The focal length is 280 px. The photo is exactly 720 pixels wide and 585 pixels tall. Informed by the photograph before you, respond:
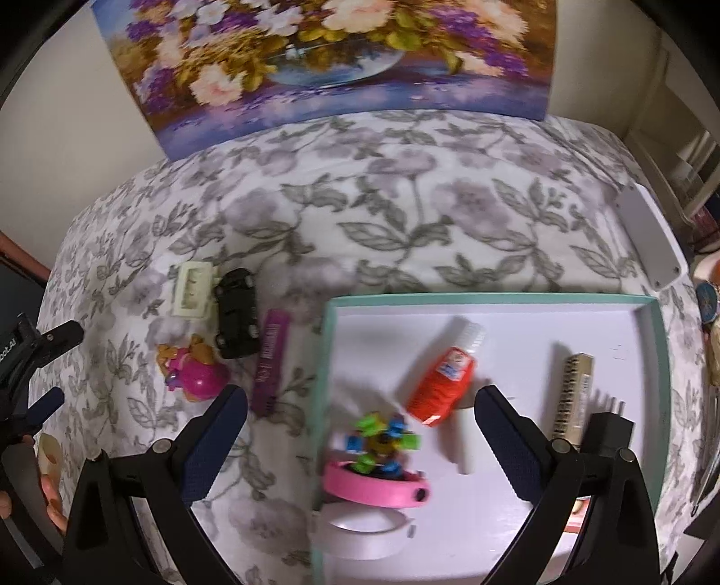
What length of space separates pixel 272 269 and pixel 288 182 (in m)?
0.11

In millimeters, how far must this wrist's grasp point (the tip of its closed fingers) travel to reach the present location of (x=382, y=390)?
56

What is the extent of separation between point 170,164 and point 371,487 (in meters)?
0.52

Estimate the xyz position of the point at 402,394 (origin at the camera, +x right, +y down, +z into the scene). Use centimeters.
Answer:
(2.9, 5.7, 17.7)

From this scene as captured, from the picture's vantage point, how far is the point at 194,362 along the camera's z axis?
0.17 m

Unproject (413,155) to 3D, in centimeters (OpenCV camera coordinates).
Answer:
(5.5, -15.3, 24.3)

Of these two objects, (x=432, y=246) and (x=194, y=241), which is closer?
(x=432, y=246)

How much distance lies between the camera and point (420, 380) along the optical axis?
0.586ft

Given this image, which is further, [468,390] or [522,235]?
[522,235]

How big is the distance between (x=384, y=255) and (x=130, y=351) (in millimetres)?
291

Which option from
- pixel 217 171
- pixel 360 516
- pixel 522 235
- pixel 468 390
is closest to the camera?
pixel 360 516

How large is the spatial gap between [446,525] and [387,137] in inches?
14.31

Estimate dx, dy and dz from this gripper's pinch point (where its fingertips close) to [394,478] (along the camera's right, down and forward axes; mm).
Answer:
(18, 53, -3)

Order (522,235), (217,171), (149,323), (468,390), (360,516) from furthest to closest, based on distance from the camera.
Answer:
(217,171) > (149,323) > (522,235) > (468,390) > (360,516)

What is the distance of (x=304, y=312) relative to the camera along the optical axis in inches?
8.28

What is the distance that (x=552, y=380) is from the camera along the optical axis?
0.526ft

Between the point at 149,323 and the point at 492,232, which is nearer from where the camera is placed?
the point at 492,232

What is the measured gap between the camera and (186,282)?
207 millimetres

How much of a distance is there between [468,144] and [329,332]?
0.818ft

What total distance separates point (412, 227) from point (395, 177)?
0.06m

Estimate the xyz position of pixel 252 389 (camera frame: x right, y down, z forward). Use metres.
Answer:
(-0.079, 0.059, 0.189)

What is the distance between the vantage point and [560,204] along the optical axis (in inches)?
8.08

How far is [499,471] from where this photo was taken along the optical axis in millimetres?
147

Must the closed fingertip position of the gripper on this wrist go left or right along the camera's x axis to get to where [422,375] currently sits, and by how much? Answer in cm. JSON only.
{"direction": "right", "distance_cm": 4.2}

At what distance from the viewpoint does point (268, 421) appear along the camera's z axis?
18.7 centimetres

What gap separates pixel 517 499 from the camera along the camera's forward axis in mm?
136

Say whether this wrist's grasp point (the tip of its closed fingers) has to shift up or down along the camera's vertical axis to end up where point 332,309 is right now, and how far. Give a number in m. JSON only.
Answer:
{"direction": "up", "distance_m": 0.036}
